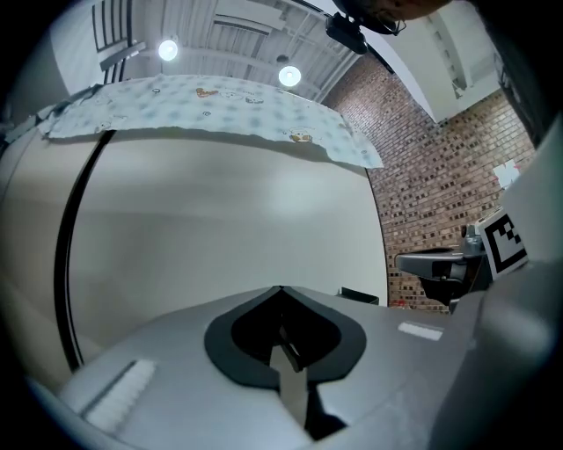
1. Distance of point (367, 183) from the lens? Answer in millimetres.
438 millimetres.
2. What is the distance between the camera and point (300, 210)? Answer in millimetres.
296 millimetres.
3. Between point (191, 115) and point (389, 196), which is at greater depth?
Point (389, 196).
